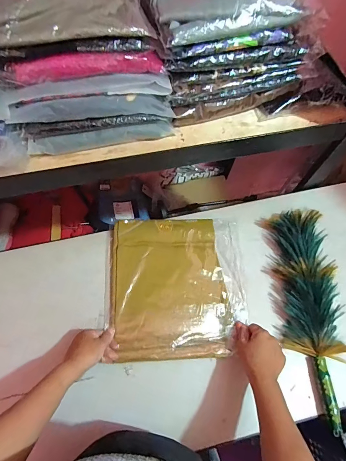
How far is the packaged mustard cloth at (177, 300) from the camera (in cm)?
59.8
